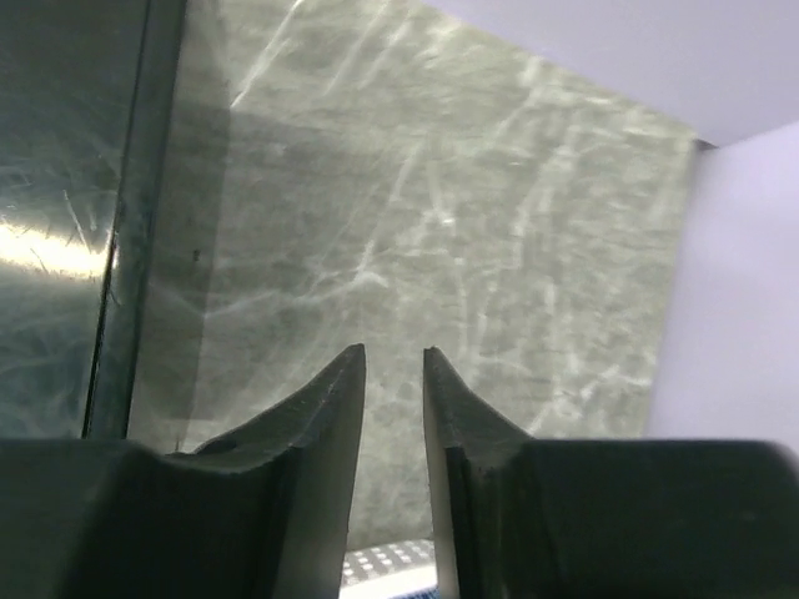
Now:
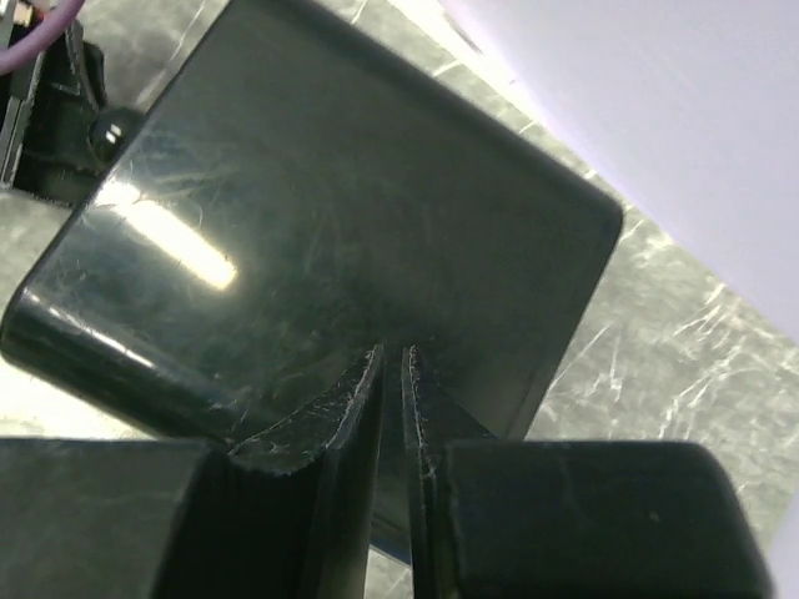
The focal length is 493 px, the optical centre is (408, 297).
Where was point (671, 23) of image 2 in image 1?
out of view
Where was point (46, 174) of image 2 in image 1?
out of view
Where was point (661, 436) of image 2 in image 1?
[518, 257]
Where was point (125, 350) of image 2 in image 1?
out of view
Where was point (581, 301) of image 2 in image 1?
[158, 80]
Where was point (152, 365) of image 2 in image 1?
out of view
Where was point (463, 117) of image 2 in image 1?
out of view
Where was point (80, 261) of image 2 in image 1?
out of view
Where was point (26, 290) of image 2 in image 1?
out of view
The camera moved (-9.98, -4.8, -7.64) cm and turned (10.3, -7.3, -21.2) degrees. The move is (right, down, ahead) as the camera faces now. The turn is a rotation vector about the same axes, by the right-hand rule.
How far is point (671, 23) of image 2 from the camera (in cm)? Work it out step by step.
In image 1: out of view, so can't triangulate
Depth by eye: about 29.9 cm
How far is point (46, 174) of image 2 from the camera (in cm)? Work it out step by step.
In image 1: out of view, so can't triangulate
Depth by eye: about 27.2 cm
